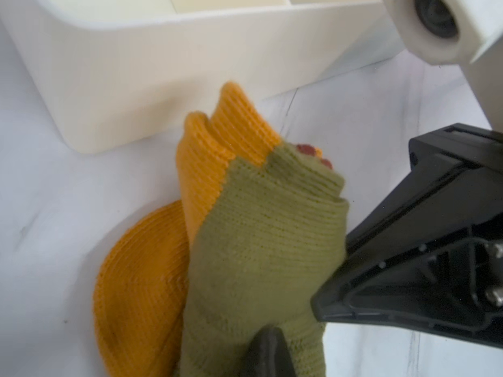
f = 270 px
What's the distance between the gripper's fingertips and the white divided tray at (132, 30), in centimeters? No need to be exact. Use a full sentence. The separation between the fingertips and the white divided tray at (132, 30) measures 9 cm.
